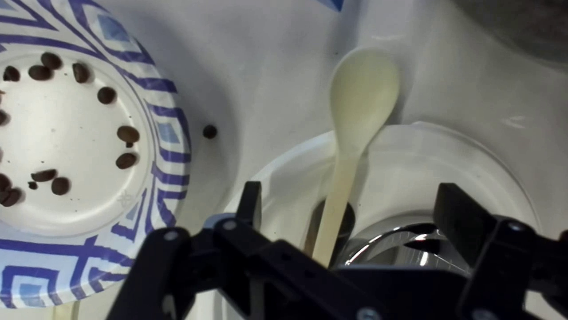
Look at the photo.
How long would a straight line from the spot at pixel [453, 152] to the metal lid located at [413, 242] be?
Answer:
About 0.059 metres apart.
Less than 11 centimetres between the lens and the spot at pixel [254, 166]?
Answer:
No.
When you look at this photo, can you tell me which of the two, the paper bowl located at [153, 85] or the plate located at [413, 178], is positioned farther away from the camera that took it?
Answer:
That's the plate.
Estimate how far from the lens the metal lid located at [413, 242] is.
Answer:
Close to 0.199 metres.
